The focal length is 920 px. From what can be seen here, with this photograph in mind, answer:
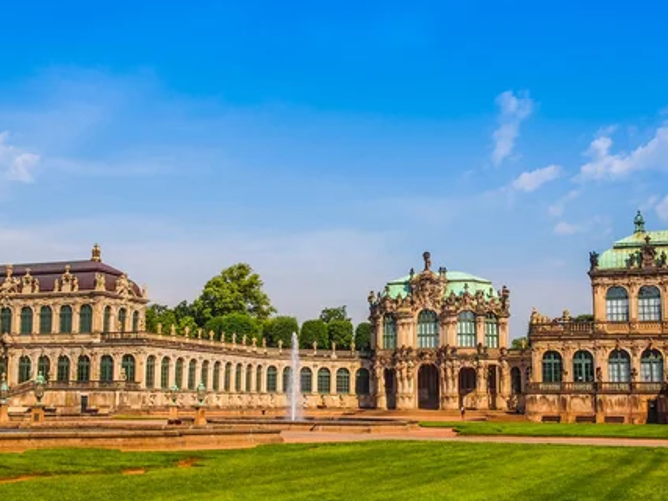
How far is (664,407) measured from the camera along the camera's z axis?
7455 cm

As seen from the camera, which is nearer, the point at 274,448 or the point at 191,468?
the point at 191,468

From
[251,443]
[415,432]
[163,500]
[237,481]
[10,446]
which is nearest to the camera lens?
[163,500]

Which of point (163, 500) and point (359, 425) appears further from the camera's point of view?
point (359, 425)

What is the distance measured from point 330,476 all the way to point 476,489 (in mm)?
4593

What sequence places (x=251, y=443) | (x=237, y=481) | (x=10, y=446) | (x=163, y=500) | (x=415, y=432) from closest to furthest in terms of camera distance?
(x=163, y=500), (x=237, y=481), (x=10, y=446), (x=251, y=443), (x=415, y=432)

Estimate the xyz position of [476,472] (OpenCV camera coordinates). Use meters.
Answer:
(4.25, 6.61, 27.40)

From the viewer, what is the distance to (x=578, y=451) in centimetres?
3621

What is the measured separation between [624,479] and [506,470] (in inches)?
145

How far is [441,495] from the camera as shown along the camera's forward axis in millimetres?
21832

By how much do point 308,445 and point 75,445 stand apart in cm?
945

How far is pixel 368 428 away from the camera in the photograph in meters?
54.2

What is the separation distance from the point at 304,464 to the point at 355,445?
9800mm

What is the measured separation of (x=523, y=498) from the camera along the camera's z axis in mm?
21359

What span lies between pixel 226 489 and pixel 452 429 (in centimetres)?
3606

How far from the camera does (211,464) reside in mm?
30255

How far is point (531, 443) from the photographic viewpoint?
41.9m

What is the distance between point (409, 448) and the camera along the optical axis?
37.2 meters

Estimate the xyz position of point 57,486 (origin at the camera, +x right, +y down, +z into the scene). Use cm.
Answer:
(-685, 583, 2300)

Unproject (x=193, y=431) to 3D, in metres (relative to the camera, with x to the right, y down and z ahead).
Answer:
(-6.10, 7.85, 40.18)

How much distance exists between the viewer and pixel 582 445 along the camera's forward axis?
133ft

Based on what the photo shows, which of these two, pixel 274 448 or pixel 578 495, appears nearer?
pixel 578 495

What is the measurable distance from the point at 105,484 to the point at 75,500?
287cm
